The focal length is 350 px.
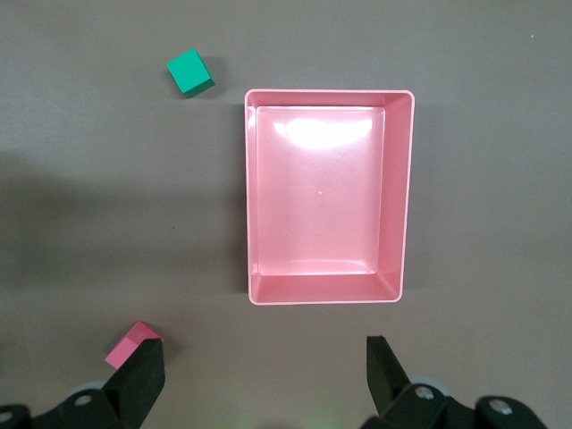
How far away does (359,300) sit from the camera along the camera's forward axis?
21.60 inches

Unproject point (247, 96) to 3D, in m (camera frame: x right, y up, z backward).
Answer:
(-0.057, 0.166, -0.479)

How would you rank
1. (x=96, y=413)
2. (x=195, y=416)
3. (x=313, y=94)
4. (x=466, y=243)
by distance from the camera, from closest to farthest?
(x=96, y=413)
(x=313, y=94)
(x=466, y=243)
(x=195, y=416)

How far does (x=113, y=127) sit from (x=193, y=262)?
0.266 meters

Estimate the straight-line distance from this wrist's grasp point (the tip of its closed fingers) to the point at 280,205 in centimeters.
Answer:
45.4

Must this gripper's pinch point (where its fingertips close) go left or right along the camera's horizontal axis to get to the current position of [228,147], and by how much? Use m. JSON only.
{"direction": "left", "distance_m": 0.091}

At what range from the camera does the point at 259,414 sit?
0.691 meters

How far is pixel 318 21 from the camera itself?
21.84 inches

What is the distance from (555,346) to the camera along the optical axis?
686mm

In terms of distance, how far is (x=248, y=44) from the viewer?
55.8 cm

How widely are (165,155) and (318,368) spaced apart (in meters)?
0.491

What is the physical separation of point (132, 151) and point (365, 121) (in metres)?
0.397

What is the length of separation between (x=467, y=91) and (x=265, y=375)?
638mm

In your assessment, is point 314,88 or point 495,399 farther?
point 314,88

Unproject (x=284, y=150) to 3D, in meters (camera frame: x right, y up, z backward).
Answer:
(-0.006, 0.112, -0.592)

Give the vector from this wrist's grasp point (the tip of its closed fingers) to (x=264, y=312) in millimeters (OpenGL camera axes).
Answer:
(-34, -121, -485)

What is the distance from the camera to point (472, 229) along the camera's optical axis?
2.073ft

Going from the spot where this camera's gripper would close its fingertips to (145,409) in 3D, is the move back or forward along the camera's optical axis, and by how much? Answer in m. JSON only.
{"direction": "back", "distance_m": 0.035}

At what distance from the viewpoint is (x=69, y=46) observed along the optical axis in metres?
0.548

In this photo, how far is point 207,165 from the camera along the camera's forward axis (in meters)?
0.593

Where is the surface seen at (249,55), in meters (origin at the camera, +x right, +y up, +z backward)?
(-0.062, 0.261, -0.561)

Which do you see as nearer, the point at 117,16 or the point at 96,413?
the point at 96,413

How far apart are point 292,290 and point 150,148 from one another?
339 mm

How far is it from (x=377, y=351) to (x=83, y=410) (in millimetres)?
100

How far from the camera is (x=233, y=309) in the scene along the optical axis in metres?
0.646

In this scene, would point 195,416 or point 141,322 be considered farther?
point 195,416

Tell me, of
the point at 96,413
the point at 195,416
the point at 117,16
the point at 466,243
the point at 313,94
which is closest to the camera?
the point at 96,413
